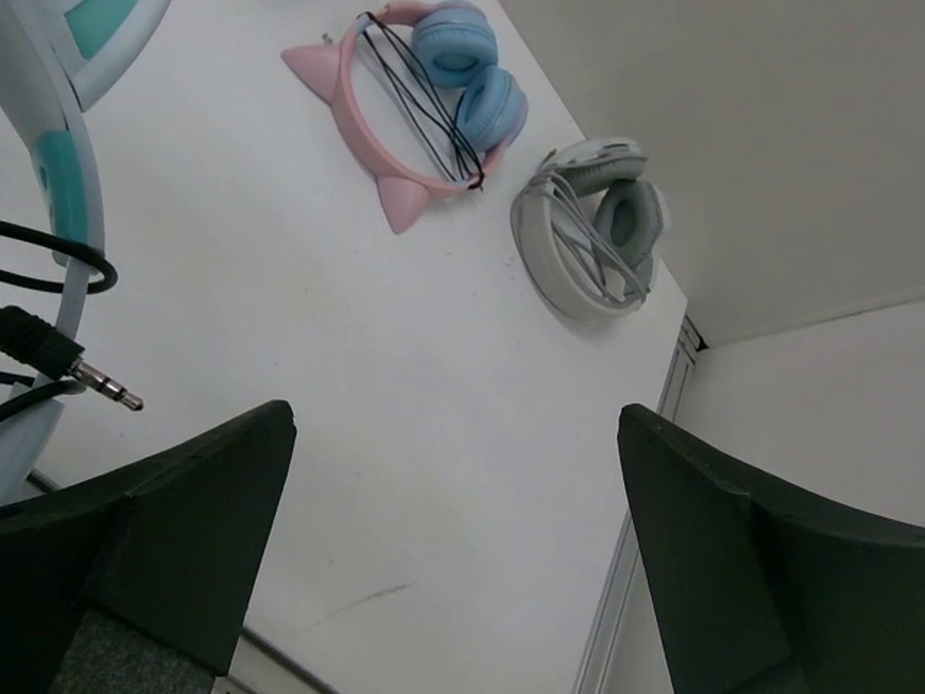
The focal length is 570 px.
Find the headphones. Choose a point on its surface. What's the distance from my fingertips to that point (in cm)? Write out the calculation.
Where the fingertips would meet: pixel (452, 416), depth ≈ 14.9 cm
Headphones: pixel (588, 263), depth ≈ 67.0 cm
Forward = object depth - fingertip depth = 67.0 - 14.9 = 52.1 cm
Right of the fingertips ≈ 14.0 cm
Down from the fingertips ≈ -11.2 cm
Distance = sqrt(forward^2 + right^2 + down^2) = sqrt(52.1^2 + 14.0^2 + (-11.2)^2) = 55.1 cm
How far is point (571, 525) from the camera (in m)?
0.57
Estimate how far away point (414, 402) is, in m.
0.47
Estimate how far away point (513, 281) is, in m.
0.59
